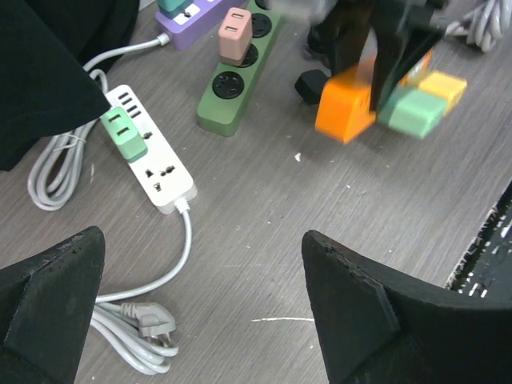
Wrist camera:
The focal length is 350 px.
[request] How far ahead along the tool axis is the white power strip near (x=162, y=174) from the TCP?
A: 170 millimeters
B: 20 millimeters
C: 83 millimeters
D: 40 millimeters
[reply] A: 170 millimeters
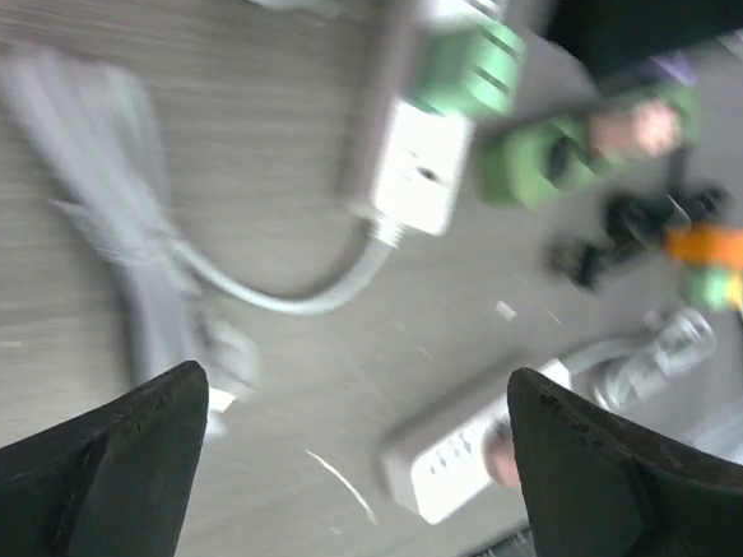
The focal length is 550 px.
[request] How far ahead along the tool axis is the white power strip near (x=437, y=476) from the TCP?
A: 60 millimeters
B: 30 millimeters
[reply] A: 60 millimeters
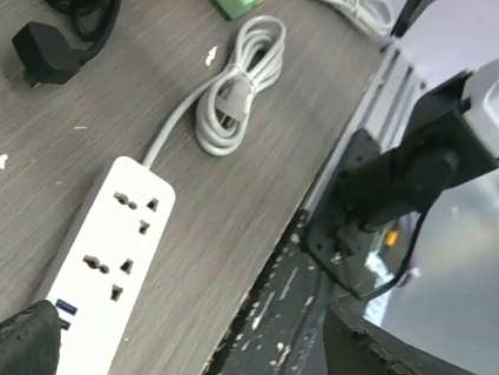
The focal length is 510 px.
[request] How far ahead along the tool axis is the white power strip near (x=96, y=276) from the TCP?
A: 49 millimeters
B: 96 millimeters
C: 13 millimeters
D: 25 millimeters
[reply] B: 96 millimeters
